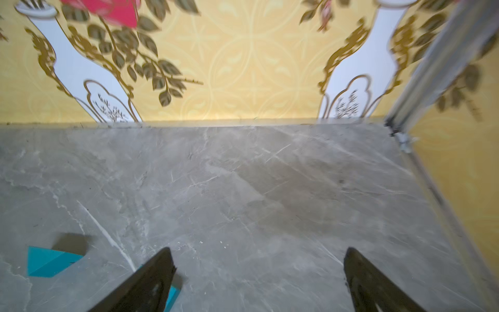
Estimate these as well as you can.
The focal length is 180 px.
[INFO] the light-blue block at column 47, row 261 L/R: left
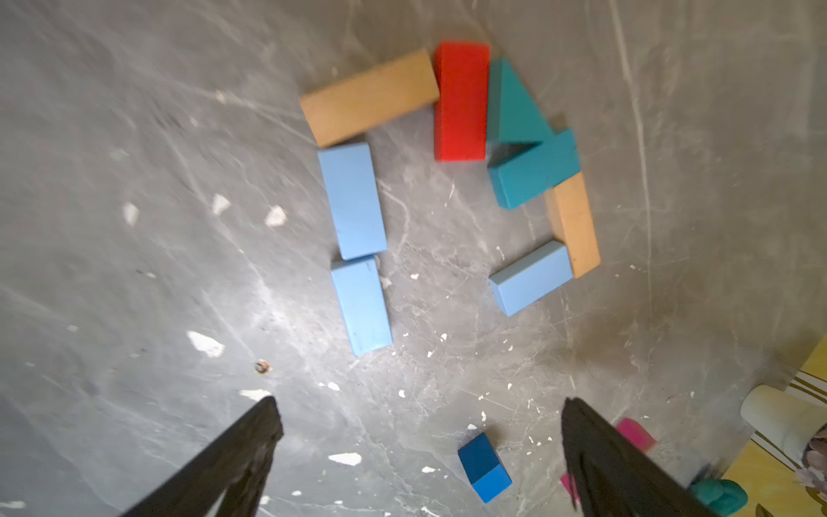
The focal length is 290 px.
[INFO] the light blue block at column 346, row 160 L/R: left
